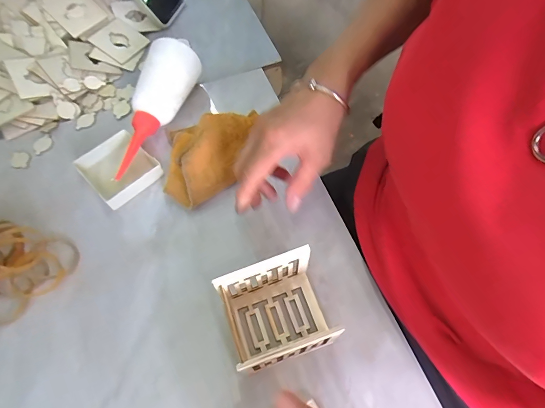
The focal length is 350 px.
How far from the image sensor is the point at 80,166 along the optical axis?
0.396 m

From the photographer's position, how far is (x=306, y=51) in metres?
1.718

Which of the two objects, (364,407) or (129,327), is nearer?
(364,407)

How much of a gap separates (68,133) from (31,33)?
180 mm

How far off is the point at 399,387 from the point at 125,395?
0.229 m

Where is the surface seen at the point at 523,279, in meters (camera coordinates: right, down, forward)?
(0.126, 0.038, 0.174)

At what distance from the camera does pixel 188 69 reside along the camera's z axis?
1.386ft

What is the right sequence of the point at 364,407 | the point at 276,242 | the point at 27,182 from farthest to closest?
the point at 27,182
the point at 276,242
the point at 364,407

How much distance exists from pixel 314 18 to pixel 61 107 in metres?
1.517

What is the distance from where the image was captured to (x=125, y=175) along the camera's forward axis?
1.281 feet

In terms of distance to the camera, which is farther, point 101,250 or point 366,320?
point 101,250

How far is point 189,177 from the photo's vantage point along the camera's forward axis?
36.3cm

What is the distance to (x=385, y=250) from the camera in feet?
1.012

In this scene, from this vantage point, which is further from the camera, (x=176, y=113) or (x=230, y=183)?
(x=176, y=113)

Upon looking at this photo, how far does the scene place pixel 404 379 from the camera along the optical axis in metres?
0.288

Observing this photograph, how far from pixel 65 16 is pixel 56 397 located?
1.688ft

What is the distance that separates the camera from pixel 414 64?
0.227m

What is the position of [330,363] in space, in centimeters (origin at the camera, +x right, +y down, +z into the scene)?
(5.0, 13.7, 29.5)

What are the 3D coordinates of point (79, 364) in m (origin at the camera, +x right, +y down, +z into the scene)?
(-0.170, 0.140, 0.301)

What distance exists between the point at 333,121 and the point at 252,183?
0.087 metres

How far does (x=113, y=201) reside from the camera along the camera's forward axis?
1.207ft

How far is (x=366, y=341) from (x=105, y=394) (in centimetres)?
22.7

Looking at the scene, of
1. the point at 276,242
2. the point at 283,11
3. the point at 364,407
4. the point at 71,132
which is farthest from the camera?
the point at 283,11
